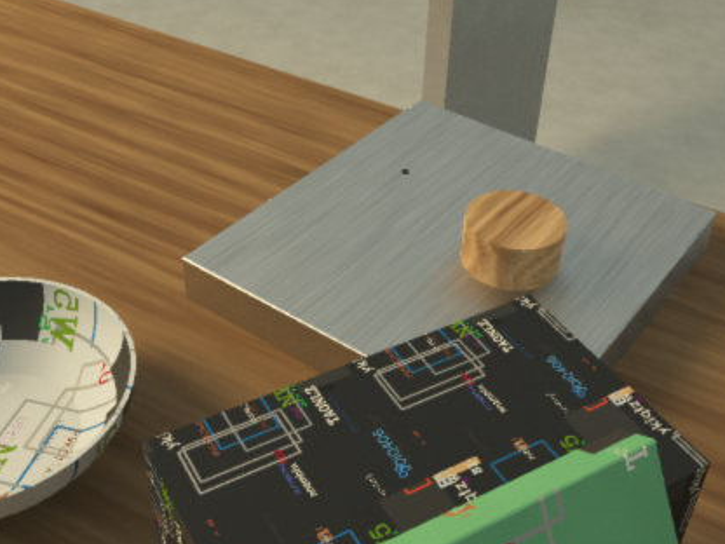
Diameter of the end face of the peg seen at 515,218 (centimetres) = 4
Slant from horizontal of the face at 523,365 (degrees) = 0
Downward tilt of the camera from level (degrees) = 39
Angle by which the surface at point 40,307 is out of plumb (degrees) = 27
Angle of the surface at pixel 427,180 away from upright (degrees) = 90
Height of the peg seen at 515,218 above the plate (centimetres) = 2
